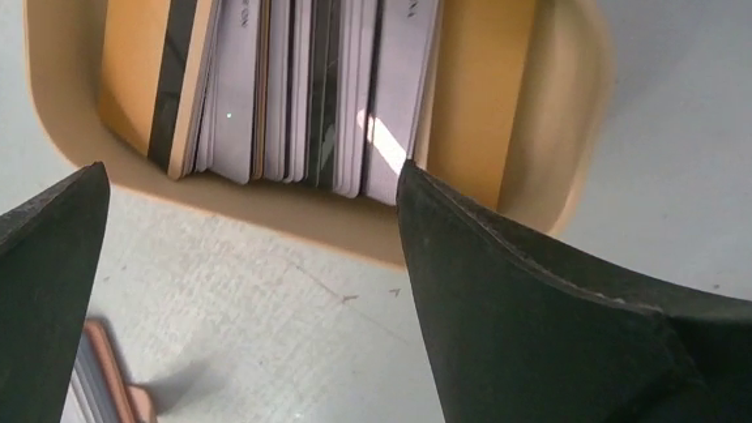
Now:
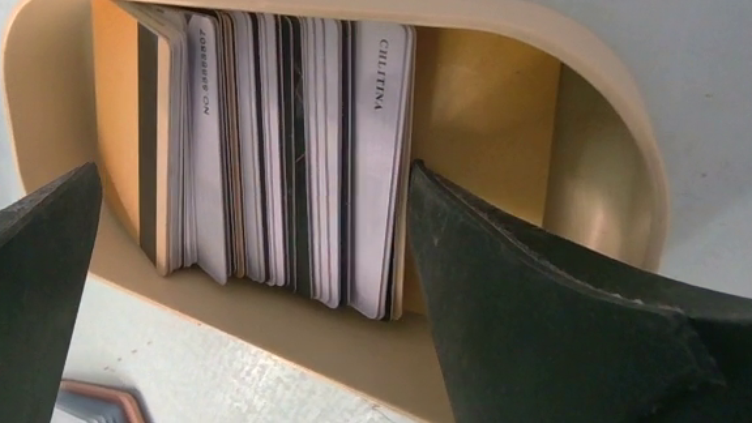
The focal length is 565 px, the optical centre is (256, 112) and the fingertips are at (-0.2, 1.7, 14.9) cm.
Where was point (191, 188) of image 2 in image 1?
[214, 98]
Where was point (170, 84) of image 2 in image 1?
out of view
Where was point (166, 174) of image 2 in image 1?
[194, 84]
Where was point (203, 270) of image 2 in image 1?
[217, 174]
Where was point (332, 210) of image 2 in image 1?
[359, 109]
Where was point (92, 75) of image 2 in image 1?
out of view
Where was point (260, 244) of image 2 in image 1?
[282, 144]
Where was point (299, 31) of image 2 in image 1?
out of view
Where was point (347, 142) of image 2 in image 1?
[379, 47]
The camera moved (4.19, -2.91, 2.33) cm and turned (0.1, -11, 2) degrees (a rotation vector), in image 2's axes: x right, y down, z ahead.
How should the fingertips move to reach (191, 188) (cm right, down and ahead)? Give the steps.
In image 1: (214, 98)
Lens distortion: small
Without the rotation = (214, 98) rotated by (-0.1, 11, -2) degrees = (322, 99)
Shift in x = 322 - 191 = 131 px
Pixels from centre = 322 - 256 = 66 px
Depth = (focal length · move right - pixels from centre · move ahead) / shift = (565 · 4.19 - 66 · 2.33) / 131 = (2367.35 - 153.78) / 131 = 2213.57 / 131 = 16.9 cm
Right of the camera = (x - centre x) · depth / focal length = (191 - 256) · 16.9 / 565 = -1.9 cm
Down from the camera = (y - centre y) · depth / focal length = (188 - 112) · 16.9 / 565 = 2.3 cm
Offset = (right, down, depth) - fingertips = (-1.9, 2.3, 16.9) - (-0.2, 1.7, 14.9) = (-1.7, 0.6, 2.0) cm
Between the fingers? no
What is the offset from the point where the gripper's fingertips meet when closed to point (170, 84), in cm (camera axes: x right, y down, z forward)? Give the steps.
In image 1: out of view, so can't triangulate
Estimated depth ≈ 15.7 cm
Right of the camera = (x - centre x) · depth / focal length = (170 - 256) · 15.7 / 565 = -2.4 cm
Down from the camera = (y - centre y) · depth / focal length = (84 - 112) · 15.7 / 565 = -0.8 cm
Offset = (right, down, depth) - fingertips = (-2.4, -0.8, 15.7) - (-0.2, 1.7, 14.9) = (-2.2, -2.5, 0.8) cm
Between the fingers? no
